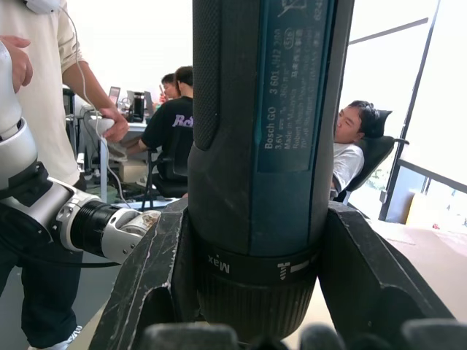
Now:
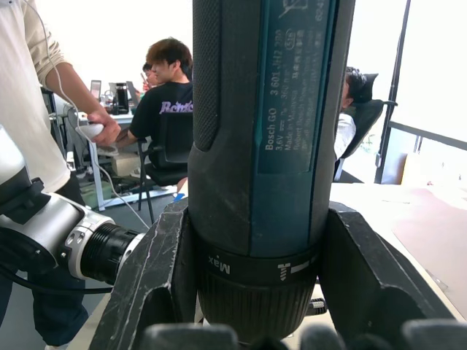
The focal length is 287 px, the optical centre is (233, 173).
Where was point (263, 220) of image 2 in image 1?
moved
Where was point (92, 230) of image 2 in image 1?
moved
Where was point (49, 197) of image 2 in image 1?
moved
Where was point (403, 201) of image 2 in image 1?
[407, 241]
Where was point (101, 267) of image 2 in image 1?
moved
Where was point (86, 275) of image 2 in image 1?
moved
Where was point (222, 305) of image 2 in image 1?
on the gripper
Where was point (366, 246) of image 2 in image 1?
on the gripper
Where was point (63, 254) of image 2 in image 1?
moved
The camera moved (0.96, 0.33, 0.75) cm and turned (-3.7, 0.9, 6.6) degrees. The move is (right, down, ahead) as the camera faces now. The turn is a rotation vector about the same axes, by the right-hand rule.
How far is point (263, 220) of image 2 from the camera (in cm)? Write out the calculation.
Same point in image 1: it moved, so can't triangulate
Depth by eye ~ 6.6 cm
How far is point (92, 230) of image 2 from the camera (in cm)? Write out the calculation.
Same point in image 1: it moved, so can't triangulate
Depth by eye ~ 28.9 cm
